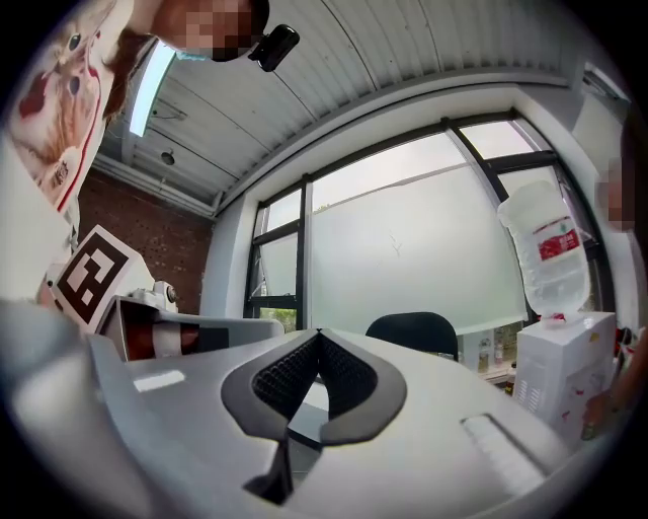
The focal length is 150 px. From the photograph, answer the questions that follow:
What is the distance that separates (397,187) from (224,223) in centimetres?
244.4

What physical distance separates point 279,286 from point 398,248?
1196mm

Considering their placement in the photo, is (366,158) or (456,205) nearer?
(456,205)

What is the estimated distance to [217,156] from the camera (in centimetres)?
156.4

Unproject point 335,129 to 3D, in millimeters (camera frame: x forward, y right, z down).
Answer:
(1223, 108, -1246)

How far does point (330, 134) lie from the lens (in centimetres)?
124.8

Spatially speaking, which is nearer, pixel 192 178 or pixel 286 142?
pixel 286 142

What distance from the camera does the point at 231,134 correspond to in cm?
132.0

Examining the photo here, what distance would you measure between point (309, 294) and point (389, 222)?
883 millimetres

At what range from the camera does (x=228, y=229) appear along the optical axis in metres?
1.973

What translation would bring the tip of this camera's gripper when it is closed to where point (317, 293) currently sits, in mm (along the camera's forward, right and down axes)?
(1191, -54, 255)

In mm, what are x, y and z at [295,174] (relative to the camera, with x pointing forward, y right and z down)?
(1694, -354, -1000)

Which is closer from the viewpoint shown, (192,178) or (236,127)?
(236,127)

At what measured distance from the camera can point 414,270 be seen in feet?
3.012

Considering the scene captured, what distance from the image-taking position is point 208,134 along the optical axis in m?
1.233

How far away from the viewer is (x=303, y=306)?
4.005 ft

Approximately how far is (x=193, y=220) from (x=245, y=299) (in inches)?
71.00

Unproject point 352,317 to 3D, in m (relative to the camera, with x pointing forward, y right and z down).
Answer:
(1.072, 0.209, 0.441)

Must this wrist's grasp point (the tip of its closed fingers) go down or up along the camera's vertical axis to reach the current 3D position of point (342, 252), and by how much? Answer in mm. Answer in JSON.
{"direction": "up", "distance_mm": 94}

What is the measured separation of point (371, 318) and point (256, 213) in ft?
6.600

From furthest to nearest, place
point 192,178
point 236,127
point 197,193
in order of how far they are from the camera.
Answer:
point 197,193, point 192,178, point 236,127

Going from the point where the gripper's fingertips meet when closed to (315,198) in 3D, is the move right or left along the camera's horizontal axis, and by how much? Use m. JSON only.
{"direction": "left", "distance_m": 0.093}

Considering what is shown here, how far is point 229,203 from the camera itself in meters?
2.266

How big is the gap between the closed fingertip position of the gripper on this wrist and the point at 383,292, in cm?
99.8

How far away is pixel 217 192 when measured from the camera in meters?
2.205

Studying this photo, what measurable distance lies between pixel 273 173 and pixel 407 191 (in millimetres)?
1468

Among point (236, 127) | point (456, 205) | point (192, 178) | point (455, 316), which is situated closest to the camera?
point (455, 316)
